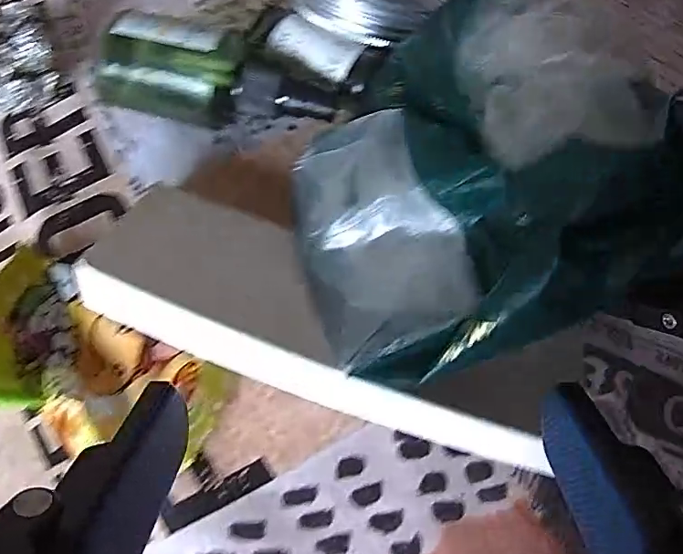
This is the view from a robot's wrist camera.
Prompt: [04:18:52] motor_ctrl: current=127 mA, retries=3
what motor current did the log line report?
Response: 127 mA

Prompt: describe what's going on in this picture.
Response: a gripper with two dark fingers is reaching toward a cluttered surface printed with letters and black marks. a flat, pale-edged object lies across the middle with a shiny teal and clear plastic packet over it. a colourful yellow-green wrapper is off to the left, and there's a shiny green item near the top.

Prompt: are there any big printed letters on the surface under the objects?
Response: yes, there are large dark letters printed on it.

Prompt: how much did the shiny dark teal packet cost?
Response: can't tell from a photo.

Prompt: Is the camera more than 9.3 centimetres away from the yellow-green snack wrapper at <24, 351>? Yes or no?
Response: yes

